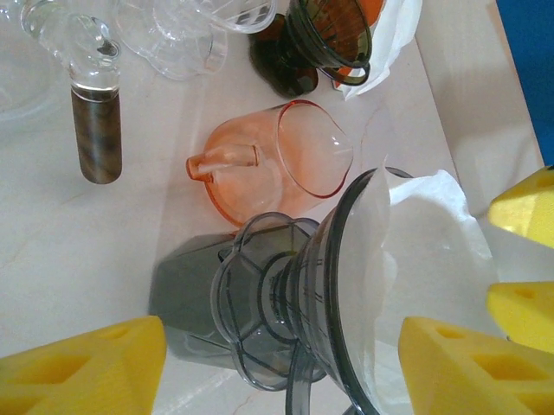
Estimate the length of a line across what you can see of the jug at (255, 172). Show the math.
Actual size ≈ 11.3 cm
Opposite edges: (211, 198), (336, 125)
Size in the image = √((336 − 211)² + (198 − 125)²) = 145 px
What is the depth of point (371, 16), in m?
0.353
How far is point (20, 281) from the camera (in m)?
0.189
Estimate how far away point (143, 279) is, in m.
0.232
